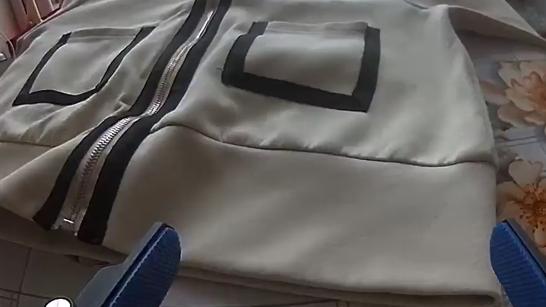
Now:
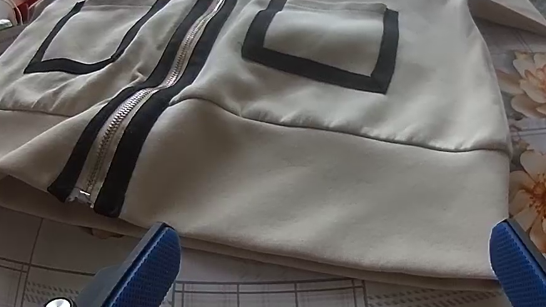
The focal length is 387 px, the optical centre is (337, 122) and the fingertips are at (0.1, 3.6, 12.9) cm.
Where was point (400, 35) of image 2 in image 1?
[381, 52]
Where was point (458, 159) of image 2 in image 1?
[442, 174]
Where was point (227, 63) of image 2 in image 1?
[207, 89]
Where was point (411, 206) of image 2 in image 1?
[394, 224]
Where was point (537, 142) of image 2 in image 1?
[526, 152]
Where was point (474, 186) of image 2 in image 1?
[459, 201]
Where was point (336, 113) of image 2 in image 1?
[316, 134]
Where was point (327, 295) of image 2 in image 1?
out of view
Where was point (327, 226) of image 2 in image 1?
[309, 248]
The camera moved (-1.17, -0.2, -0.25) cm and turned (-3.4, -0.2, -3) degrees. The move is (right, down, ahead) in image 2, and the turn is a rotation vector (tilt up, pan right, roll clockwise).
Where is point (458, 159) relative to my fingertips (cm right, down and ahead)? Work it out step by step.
Match in image 1: (442, 174)
Lens distortion: too large to triangulate
Depth by eye ~ 22.4 cm
Right of the camera ~ 7.3 cm
Down from the camera ~ 2.2 cm
From the fingertips = (right, down, depth) - fingertips = (7.3, 2.2, 22.4) - (0.1, 3.6, 12.9) = (7.2, -1.4, 9.5) cm
Between the fingers? no
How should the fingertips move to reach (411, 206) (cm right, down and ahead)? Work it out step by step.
Match in image 1: (394, 224)
Lens distortion: small
Corrected for the turn = (394, 224) rotated by (3.4, 0.2, 3) degrees = (390, 203)
Shift in x = 390 - 411 = -21 px
Pixels from centre = 390 - 337 = 53 px
Depth = (focal length * move right - pixels from centre * move ahead) / shift = (387 * (-1.17) - 53 * (-0.25)) / (-21) = (-452.79 - (-13.25)) / (-21) = -439.54 / (-21) = 20.9 cm
Right of the camera ~ 4.1 cm
Down from the camera ~ 4.7 cm
From the fingertips = (right, down, depth) - fingertips = (4.1, 4.7, 20.9) - (0.1, 3.6, 12.9) = (4.0, 1.1, 8.0) cm
Between the fingers? no
